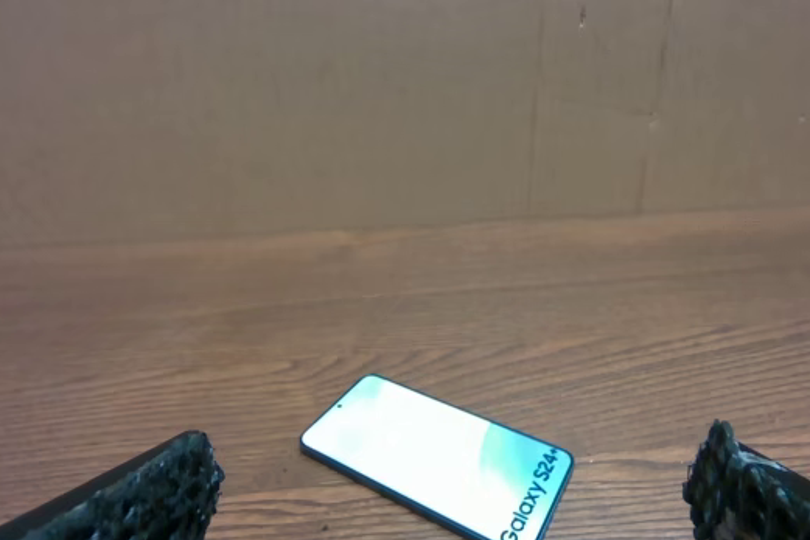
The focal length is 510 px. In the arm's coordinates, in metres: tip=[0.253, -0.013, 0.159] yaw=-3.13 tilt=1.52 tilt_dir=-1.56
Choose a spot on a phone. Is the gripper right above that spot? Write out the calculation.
Phone: pixel (437, 464)
Spot straight below the gripper: below the image
Error right in the image ≈ -0.014 m
Error up in the image ≈ 0.138 m
Image right, in the arm's axes = (cos(yaw), sin(yaw)) = (cos(-3.13), sin(-3.13)) = (-1.000, -0.012)
Image up, in the arm's axes = (-sin(yaw), cos(yaw)) = (0.012, -1.000)
Move = error right * image right + error up * image up = -0.014 * (-1.000, -0.012) + 0.138 * (0.012, -1.000) = (0.016, -0.138) m
Goal = tip + move = (0.253, -0.013) + (0.016, -0.138) = (0.269, -0.151) m
Length of the move = sqrt(0.016^2 + (-0.138)^2) = 0.139 m
Lined up (within 0.02 m)? 0.139 >= 0.02, so no
